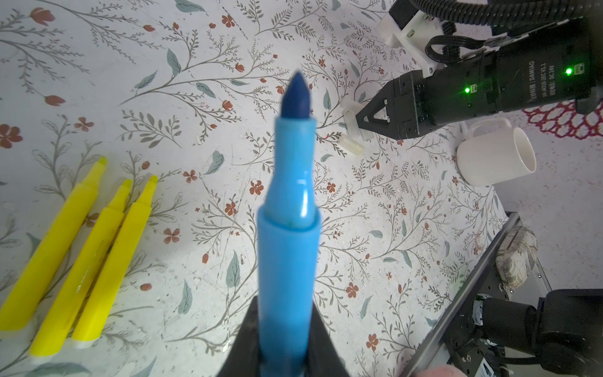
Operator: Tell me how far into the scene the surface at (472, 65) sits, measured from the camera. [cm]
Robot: 20.2 cm
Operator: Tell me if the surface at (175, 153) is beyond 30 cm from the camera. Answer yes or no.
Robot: no
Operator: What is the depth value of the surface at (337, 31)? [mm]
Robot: 337 mm
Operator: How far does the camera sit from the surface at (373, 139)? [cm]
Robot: 32.4 cm
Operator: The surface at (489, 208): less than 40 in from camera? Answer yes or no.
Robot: yes
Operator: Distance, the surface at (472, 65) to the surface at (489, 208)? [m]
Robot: 0.373 m
